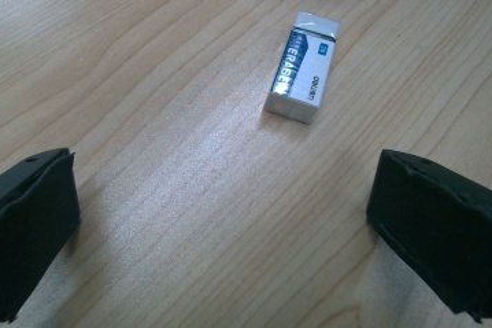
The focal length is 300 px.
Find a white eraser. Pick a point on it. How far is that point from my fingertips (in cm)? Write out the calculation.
Where the fingertips would meet: pixel (230, 170), depth: about 11.2 cm
White eraser: pixel (302, 66), depth: about 10.5 cm
Forward = object depth - fingertip depth = 10.5 - 11.2 = -0.7 cm
Right of the fingertips: about 2.5 cm
Down from the fingertips: about -3.7 cm
Total distance = sqrt(forward^2 + right^2 + down^2) = sqrt((-0.7)^2 + 2.5^2 + (-3.7)^2) = 4.5 cm
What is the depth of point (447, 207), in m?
0.063
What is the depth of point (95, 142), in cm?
10.5
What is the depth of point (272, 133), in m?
0.108
